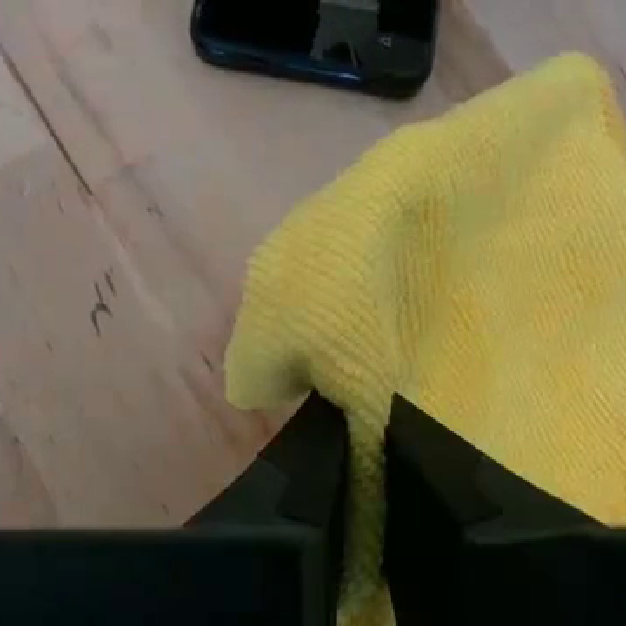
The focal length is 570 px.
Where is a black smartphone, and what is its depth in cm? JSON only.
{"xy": [355, 44], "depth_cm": 17.2}
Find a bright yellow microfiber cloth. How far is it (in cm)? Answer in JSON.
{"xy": [468, 284], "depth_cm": 14.7}
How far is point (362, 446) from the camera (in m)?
0.09
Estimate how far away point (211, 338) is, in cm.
15.5
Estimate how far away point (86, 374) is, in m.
0.15
